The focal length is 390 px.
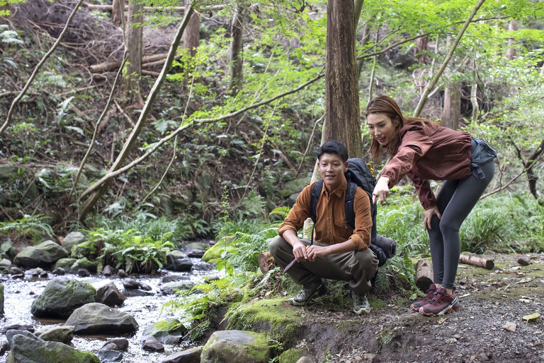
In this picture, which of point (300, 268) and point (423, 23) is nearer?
point (300, 268)

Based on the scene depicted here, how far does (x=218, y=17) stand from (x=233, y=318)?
15.1 m

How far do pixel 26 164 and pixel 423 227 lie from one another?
28.9 feet

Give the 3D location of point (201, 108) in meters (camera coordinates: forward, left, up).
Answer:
(9.48, 1.72, 1.80)

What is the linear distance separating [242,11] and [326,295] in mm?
3890

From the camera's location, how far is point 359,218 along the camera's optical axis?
321 centimetres

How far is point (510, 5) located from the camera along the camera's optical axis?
17.7 ft

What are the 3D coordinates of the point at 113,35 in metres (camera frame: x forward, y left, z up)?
(14.03, 5.77, 5.31)

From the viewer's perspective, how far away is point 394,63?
18.9 metres

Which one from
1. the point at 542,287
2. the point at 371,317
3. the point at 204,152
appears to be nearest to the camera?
the point at 371,317

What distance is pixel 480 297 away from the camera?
3664mm

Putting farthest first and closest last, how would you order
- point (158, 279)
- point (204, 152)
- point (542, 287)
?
point (204, 152) > point (158, 279) > point (542, 287)

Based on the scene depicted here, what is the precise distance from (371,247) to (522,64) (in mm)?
7546

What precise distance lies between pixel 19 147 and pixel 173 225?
4368 millimetres

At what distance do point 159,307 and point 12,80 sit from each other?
8.88m

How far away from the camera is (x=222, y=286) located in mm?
4398

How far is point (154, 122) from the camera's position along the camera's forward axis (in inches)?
467

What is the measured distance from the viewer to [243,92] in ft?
34.7

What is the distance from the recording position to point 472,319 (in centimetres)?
308

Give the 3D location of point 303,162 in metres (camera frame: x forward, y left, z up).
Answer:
(13.64, -1.12, 0.66)

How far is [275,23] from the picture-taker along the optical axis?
22.5 ft

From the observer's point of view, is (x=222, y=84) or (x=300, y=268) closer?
(x=300, y=268)

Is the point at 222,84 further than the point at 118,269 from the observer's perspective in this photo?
Yes
